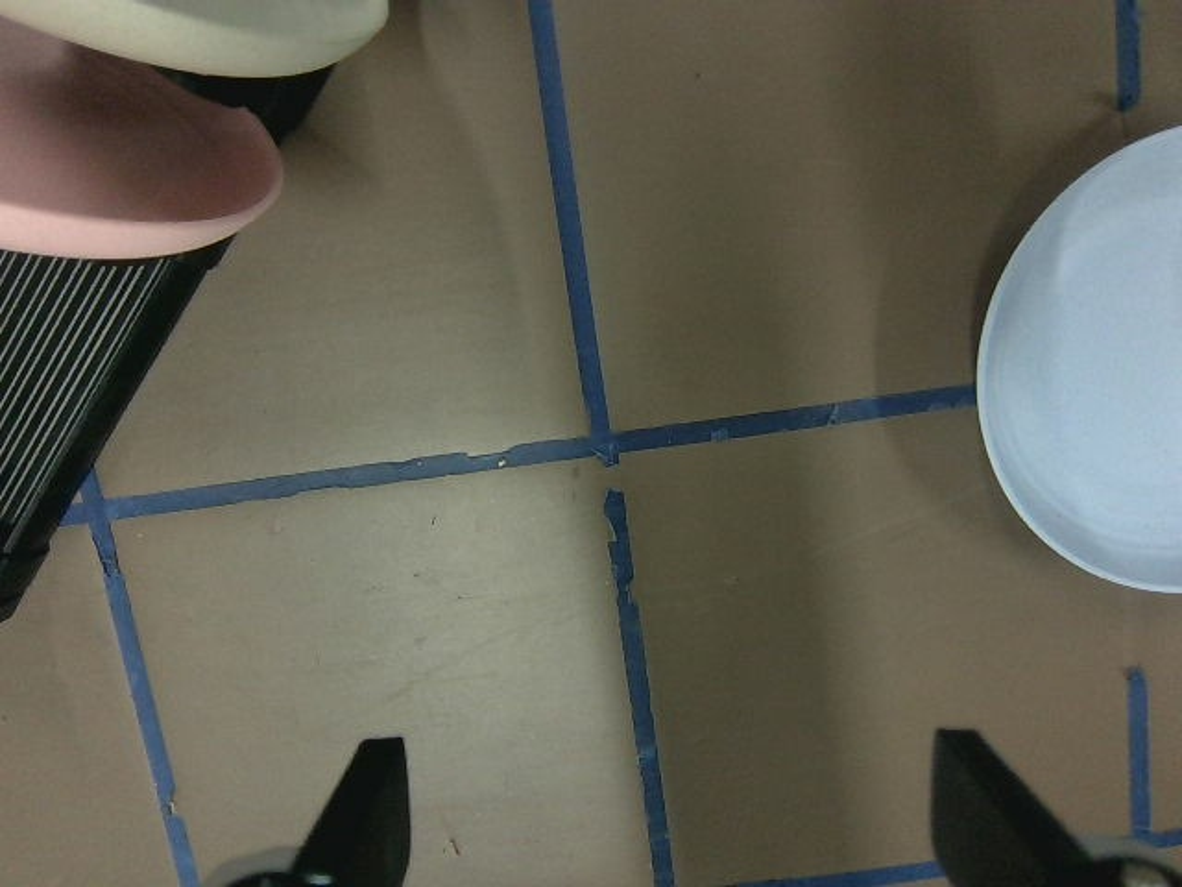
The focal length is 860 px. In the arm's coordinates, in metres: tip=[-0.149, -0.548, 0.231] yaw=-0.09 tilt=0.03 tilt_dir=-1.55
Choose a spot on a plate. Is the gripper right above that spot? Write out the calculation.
Plate: at (1081, 340)
Going straight down, the gripper lands at: (624, 497)
Error right in the picture ≈ 0.205 m
Error up in the picture ≈ 0.069 m
Picture right, in the arm's axes = (cos(yaw), sin(yaw)) = (cos(-0.09), sin(-0.09)) = (0.996, -0.090)
Picture up, in the arm's axes = (-sin(yaw), cos(yaw)) = (0.090, 0.996)
Move = error right × picture right + error up × picture up = 0.205 × (0.996, -0.090) + 0.069 × (0.090, 0.996) = (0.210, 0.050) m
Goal = tip + move = (-0.149, -0.548) + (0.210, 0.050) = (0.061, -0.498) m
Distance to move = √(0.210² + 0.050²) = 0.216 m
Lined up (within 0.02 m)? 0.216 ≥ 0.02, so no
